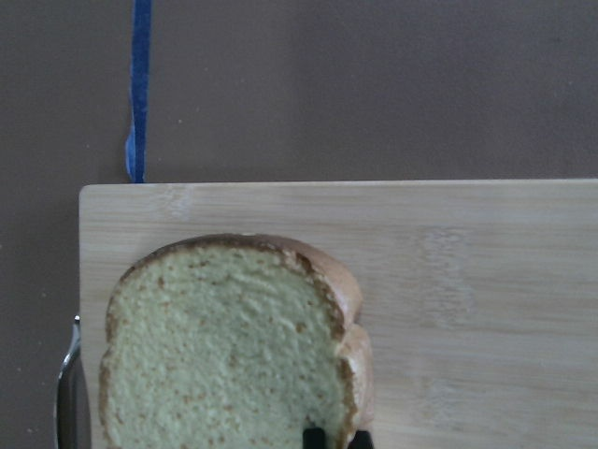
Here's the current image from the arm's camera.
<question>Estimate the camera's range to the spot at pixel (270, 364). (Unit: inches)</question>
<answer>roughly 5.5 inches</answer>
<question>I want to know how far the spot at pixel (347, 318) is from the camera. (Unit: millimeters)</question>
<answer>roughly 136 millimeters</answer>
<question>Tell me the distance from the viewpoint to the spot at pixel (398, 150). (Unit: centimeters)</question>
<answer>roughly 18.3 centimeters</answer>
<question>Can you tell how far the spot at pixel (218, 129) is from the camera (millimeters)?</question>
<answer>roughly 203 millimeters</answer>
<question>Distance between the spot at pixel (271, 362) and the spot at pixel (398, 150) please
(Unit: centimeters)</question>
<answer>roughly 10.1 centimeters</answer>
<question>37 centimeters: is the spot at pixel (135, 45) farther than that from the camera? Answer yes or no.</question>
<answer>no</answer>
